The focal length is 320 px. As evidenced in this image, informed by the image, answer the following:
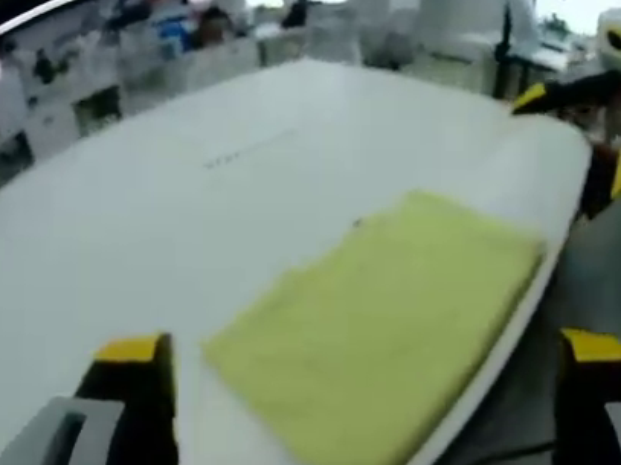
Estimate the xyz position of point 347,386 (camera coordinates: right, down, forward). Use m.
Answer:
(0.028, 0.137, 0.264)

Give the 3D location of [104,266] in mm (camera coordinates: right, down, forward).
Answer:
(-308, 56, 410)

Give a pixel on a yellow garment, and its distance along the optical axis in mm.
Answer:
(373,328), 307 mm

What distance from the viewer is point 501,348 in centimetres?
26.4

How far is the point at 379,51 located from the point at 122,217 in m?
3.446

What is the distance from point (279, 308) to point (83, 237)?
393 mm

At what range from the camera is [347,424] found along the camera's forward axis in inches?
9.28

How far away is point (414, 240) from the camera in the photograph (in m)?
0.394

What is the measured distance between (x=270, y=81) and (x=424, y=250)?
904mm

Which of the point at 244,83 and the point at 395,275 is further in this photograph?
the point at 244,83

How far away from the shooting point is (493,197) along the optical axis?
0.441 meters

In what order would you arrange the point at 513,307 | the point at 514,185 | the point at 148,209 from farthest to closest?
the point at 148,209
the point at 514,185
the point at 513,307

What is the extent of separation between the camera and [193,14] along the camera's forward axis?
4.048 meters

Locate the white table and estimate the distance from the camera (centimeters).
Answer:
(90,256), 42.6 centimeters

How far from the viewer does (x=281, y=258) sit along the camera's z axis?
0.397 meters

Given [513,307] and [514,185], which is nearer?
[513,307]

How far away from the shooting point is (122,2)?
3.955 meters

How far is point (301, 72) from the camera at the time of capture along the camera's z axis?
3.615 feet

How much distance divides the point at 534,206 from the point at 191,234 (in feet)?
1.698
